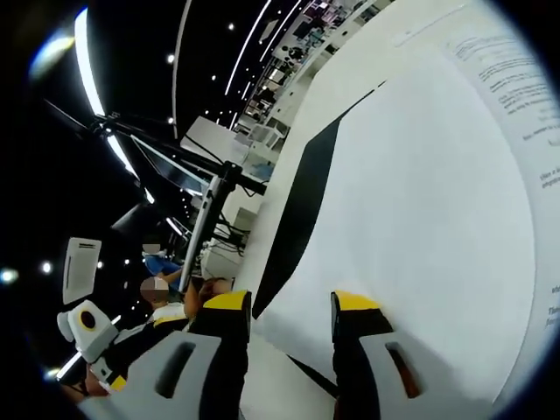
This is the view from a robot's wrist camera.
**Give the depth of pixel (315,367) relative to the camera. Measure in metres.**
0.099 m

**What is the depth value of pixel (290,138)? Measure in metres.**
0.526 m

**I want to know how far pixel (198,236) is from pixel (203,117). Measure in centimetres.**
504.8 cm

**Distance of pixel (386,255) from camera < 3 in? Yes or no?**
No

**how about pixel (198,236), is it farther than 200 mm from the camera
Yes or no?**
Yes

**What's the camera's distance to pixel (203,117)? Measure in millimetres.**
4136 mm

